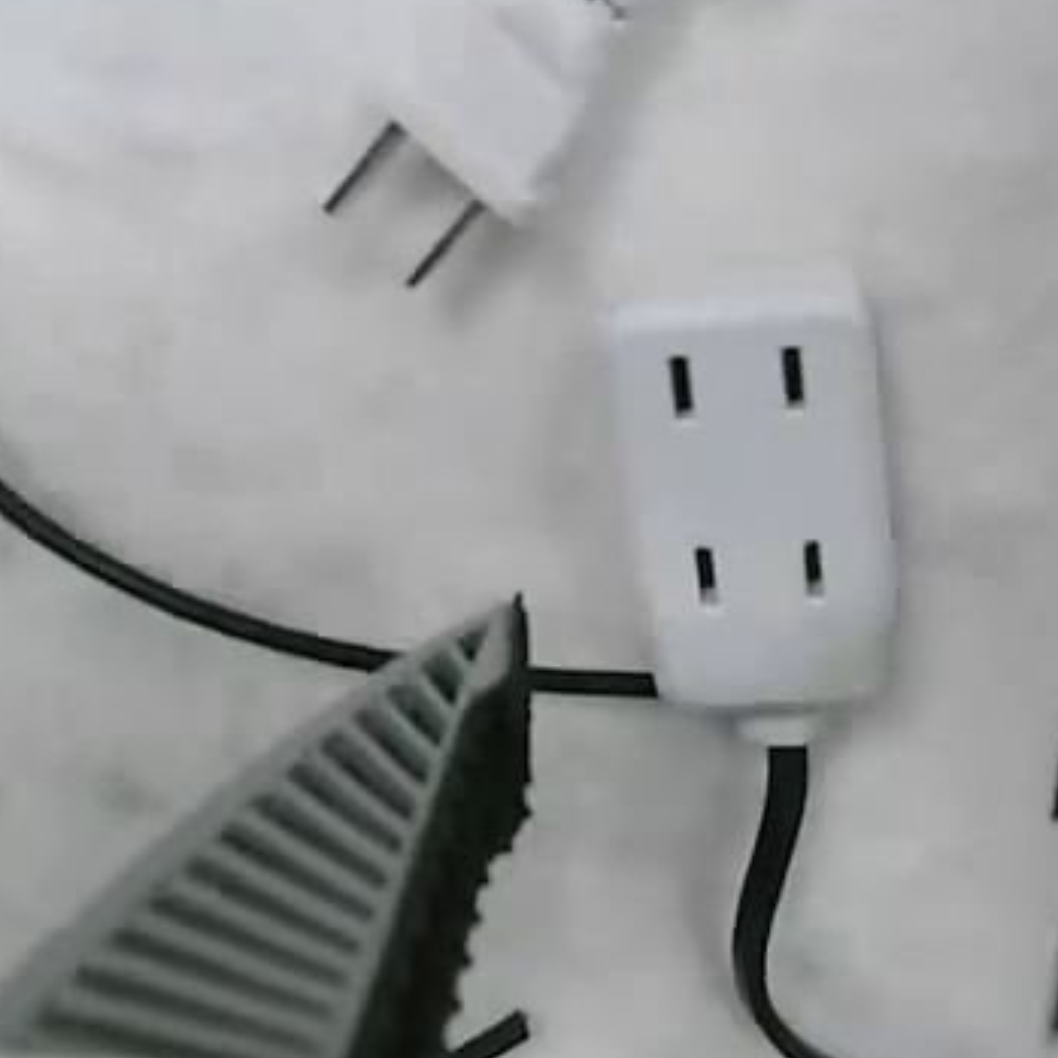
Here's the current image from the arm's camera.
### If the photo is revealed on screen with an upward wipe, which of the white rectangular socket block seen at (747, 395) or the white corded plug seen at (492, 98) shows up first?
the white rectangular socket block

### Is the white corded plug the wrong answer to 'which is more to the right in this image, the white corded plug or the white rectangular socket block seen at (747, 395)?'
yes

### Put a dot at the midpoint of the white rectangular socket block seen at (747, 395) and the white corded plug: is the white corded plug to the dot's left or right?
left

